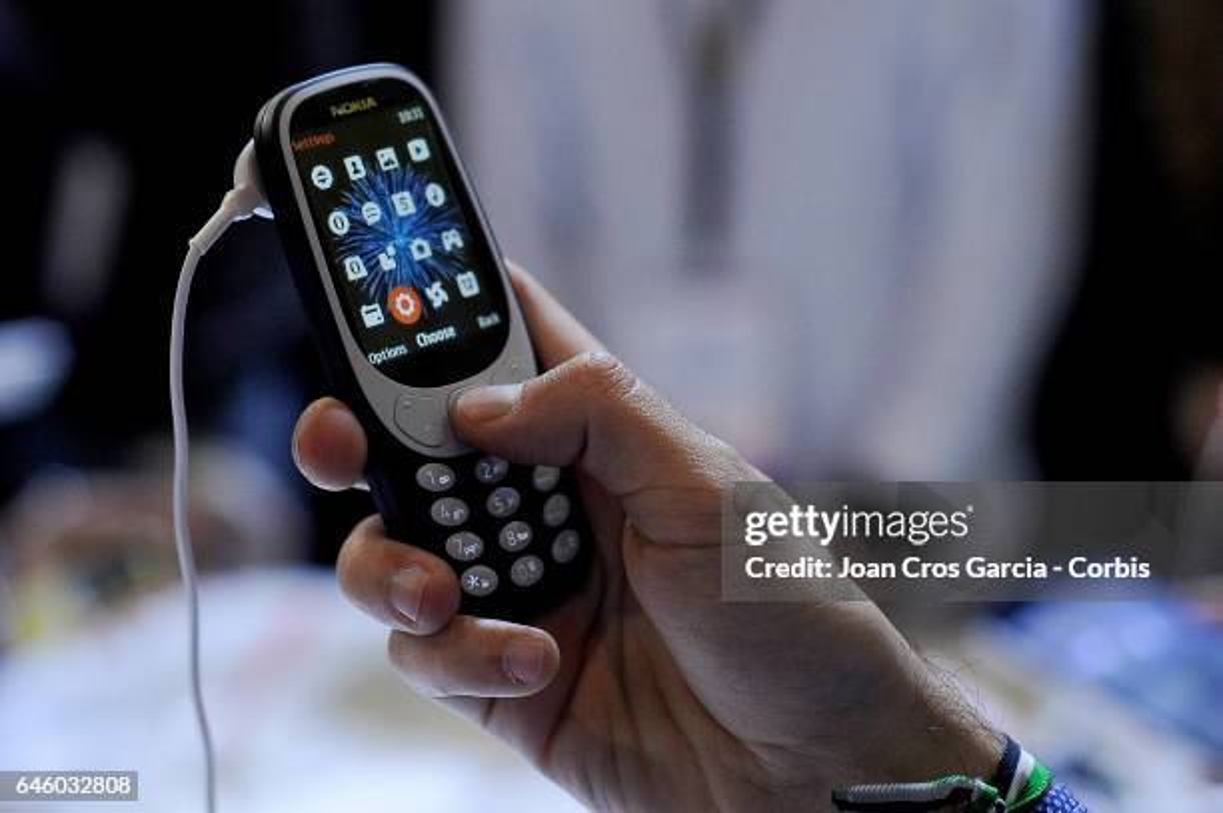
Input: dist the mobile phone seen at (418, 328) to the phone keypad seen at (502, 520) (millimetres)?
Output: They're about 42 millimeters apart.
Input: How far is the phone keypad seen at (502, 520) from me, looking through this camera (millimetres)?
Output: That's 451 millimeters.
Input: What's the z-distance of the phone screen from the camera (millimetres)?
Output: Looks like 443 millimeters.
